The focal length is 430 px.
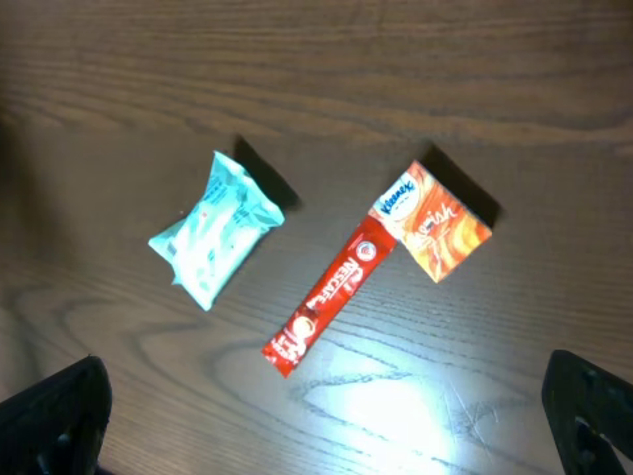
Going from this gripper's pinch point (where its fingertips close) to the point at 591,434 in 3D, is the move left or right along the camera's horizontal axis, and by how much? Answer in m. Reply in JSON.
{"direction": "right", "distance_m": 0.053}

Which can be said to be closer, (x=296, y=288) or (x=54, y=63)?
(x=296, y=288)

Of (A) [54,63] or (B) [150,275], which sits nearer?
(B) [150,275]

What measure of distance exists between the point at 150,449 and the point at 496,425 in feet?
1.14

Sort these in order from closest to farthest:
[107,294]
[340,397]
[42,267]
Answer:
[340,397] → [107,294] → [42,267]

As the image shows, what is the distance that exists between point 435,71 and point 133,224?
1.051 feet

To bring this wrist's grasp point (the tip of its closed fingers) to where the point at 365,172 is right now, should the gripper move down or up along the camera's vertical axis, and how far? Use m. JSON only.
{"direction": "up", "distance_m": 0.086}

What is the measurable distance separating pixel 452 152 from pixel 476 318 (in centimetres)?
12.5

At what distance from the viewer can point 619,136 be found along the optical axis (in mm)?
275

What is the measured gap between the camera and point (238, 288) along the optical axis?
39.5 cm

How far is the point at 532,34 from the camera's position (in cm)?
29.0

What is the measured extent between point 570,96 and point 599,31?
0.04 meters

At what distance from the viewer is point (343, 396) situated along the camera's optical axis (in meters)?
0.36

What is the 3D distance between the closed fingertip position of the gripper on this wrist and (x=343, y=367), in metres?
0.28

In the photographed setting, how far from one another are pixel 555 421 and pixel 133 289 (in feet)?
1.40

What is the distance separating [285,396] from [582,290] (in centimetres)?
25.4

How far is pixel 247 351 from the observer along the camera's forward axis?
0.40 m

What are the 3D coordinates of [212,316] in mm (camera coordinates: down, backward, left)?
(75, -408, 98)

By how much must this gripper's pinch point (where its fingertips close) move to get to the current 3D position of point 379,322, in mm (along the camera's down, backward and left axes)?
(34, -252, -50)

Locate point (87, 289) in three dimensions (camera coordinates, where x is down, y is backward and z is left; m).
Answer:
(0.057, -0.469, 0.251)

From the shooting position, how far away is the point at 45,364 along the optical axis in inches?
19.96

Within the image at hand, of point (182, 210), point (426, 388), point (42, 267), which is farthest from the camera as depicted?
point (42, 267)

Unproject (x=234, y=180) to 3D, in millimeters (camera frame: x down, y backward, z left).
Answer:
(-48, -357, 69)

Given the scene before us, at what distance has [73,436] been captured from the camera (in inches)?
3.31

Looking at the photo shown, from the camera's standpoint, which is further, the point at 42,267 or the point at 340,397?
the point at 42,267

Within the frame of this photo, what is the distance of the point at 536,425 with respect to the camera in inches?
12.11

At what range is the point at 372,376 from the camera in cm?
35.2
